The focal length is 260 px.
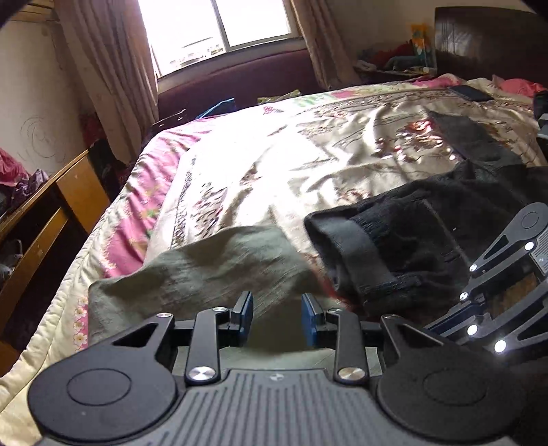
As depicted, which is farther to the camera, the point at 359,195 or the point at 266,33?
the point at 266,33

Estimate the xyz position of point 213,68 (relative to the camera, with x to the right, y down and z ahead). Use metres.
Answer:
(-0.525, -1.445, 1.775)

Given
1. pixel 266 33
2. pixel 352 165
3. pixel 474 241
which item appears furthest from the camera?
pixel 266 33

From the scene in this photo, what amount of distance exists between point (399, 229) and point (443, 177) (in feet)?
0.445

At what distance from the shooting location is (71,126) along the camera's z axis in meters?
1.376

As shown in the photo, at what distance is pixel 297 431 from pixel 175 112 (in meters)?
2.135

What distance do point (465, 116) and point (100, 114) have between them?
2262 mm

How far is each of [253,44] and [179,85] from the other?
0.759 meters

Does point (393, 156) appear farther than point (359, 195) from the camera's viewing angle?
Yes

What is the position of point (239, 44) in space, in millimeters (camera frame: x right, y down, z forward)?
(-318, -1746, 1792)

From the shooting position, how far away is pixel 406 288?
18.9cm

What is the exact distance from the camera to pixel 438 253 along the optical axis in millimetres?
232

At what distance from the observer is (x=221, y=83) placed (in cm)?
174.5

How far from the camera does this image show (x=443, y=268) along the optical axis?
8.54 inches

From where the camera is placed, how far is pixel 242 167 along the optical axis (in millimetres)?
522

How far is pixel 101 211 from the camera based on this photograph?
1009 mm

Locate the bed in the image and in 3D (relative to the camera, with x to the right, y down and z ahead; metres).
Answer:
(240, 154), at (-0.084, -0.201, 0.592)

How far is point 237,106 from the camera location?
5.955ft
